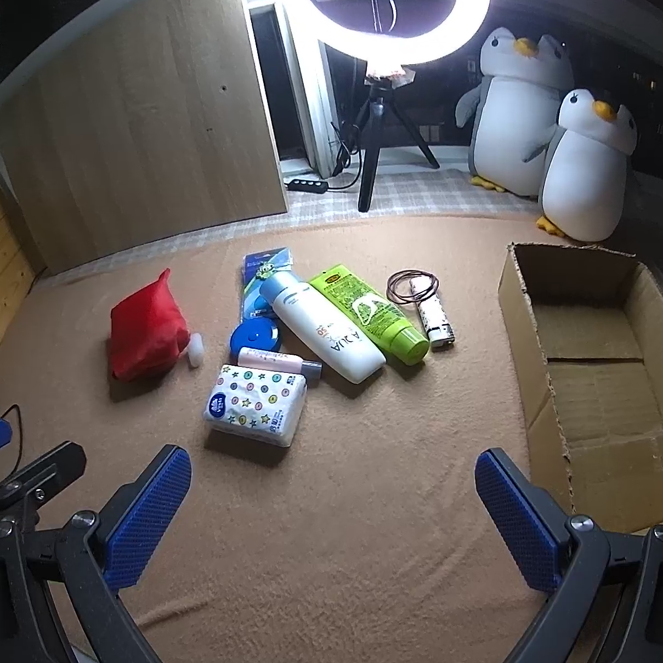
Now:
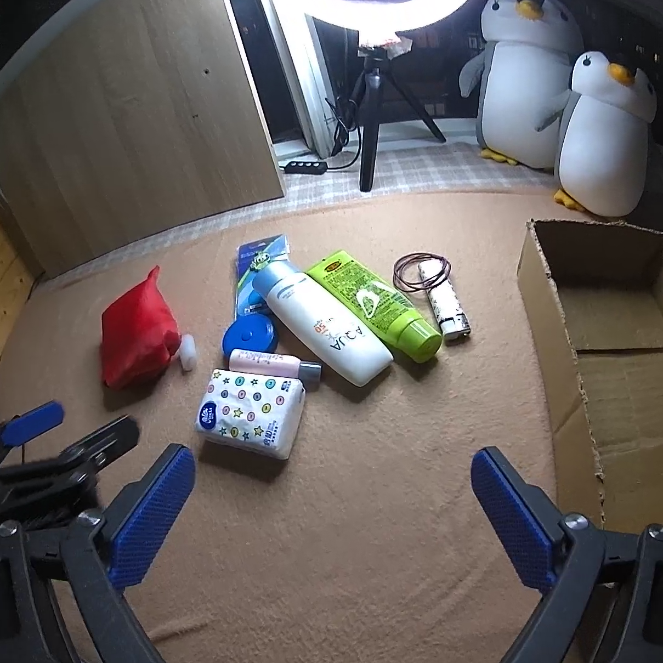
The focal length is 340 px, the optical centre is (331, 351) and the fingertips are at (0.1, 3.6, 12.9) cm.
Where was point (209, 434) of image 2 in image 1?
[217, 422]
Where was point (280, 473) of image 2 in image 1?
[282, 459]
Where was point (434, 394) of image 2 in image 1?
[421, 392]
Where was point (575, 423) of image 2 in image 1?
[543, 419]
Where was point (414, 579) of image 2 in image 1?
[404, 556]
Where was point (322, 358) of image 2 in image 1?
[322, 358]
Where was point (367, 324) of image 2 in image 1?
[363, 330]
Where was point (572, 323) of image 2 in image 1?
[546, 335]
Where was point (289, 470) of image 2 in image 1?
[290, 456]
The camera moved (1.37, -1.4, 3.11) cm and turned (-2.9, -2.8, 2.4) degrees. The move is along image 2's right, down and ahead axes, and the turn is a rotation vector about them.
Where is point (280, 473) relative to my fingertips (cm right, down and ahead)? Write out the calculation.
In image 1: (282, 459)
Lens distortion: small
Without the rotation = (282, 459) rotated by (2.9, 2.8, -2.4) degrees = (304, 441)
Disparity in y = 441 - 473 = -32 px
Pixels from centre = 441 - 351 = 90 px
Depth = (focal length * move down - pixels from centre * move ahead) / disparity = (340 * (-1.4) - 90 * 3.11) / (-32) = (-476 - 279.9) / (-32) = -755.9 / (-32) = 23.6 cm
Right of the camera ~ -3.8 cm
Down from the camera ~ 8.9 cm
Offset = (right, down, depth) - fingertips = (-3.8, 8.9, 23.6) - (0.1, 3.6, 12.9) = (-3.9, 5.3, 10.7) cm
Is that point where the fingertips would close? no
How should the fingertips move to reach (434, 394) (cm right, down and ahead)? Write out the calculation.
In image 1: (421, 392)
Lens distortion: small
Without the rotation = (421, 392) rotated by (2.9, 2.8, -2.4) degrees = (440, 371)
Disparity in y = 371 - 394 = -23 px
Pixels from centre = 371 - 351 = 20 px
Depth = (focal length * move down - pixels from centre * move ahead) / disparity = (340 * (-1.4) - 20 * 3.11) / (-23) = (-476 - 62.2) / (-23) = -538.2 / (-23) = 23.4 cm
Right of the camera ~ 7.3 cm
Down from the camera ~ 3.0 cm
Offset = (right, down, depth) - fingertips = (7.3, 3.0, 23.4) - (0.1, 3.6, 12.9) = (7.2, -0.6, 10.5) cm
Is that point where the fingertips would close? no
